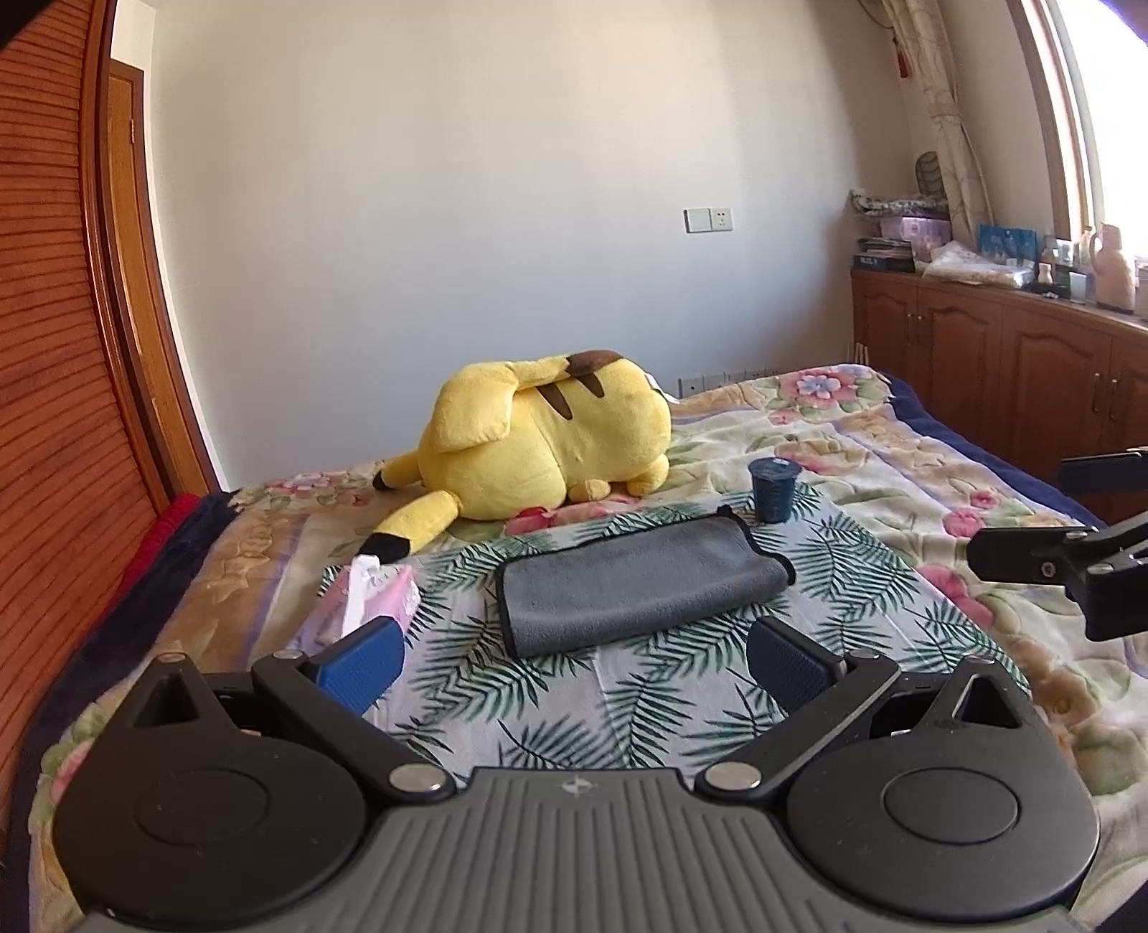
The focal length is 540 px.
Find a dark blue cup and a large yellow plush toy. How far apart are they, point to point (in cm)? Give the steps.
Dark blue cup: at (775, 477), depth ~ 61.8 cm
Large yellow plush toy: at (556, 429), depth ~ 78.0 cm
Offset in the image plane ~ 28.1 cm
Depth offset = 78.0 - 61.8 = 16.2 cm
Total distance = sqrt(offset in the image plane**2 + depth offset**2) = sqrt(28.1**2 + 16.2**2) = 32.4 cm
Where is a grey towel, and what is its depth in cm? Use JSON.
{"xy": [631, 584], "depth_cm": 55.5}
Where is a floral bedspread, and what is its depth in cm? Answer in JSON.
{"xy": [918, 497], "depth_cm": 67.0}
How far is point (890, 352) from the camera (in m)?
1.645
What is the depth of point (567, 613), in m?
0.510
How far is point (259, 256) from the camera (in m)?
1.433
